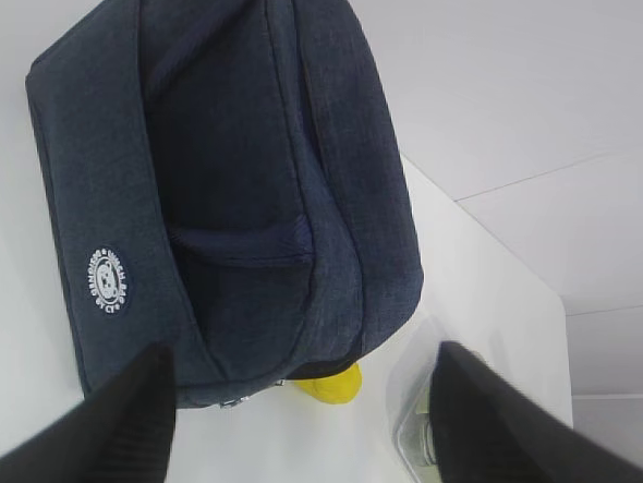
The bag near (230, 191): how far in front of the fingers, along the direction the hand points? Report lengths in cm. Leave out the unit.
12.3
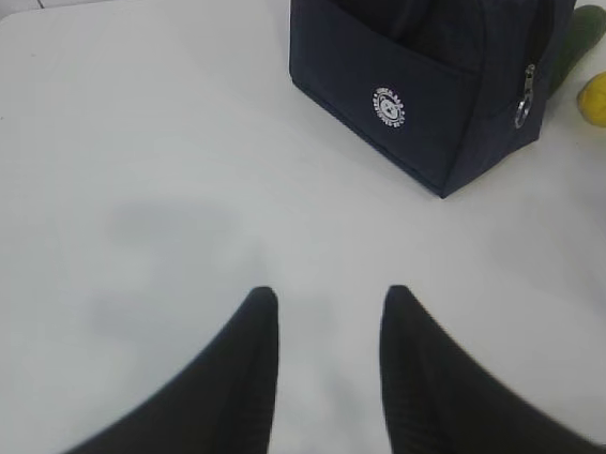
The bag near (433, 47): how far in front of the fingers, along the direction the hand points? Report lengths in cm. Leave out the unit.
27.4
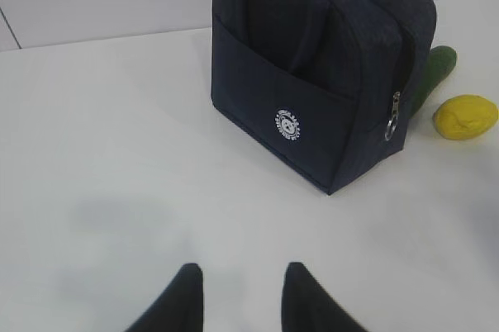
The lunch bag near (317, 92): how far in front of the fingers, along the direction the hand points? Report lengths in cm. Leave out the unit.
27.0
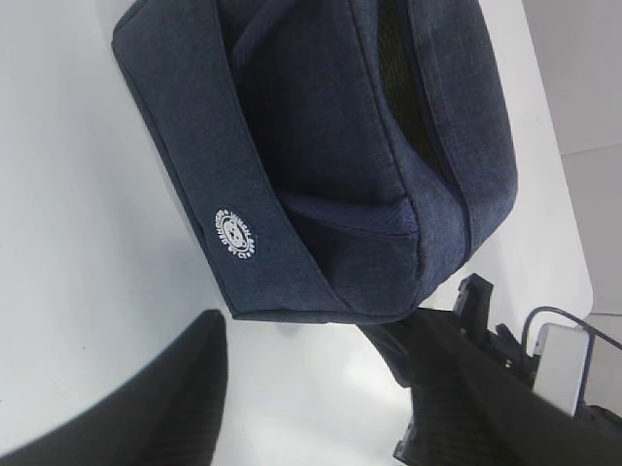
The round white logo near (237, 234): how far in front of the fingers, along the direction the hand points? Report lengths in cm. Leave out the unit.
13.7
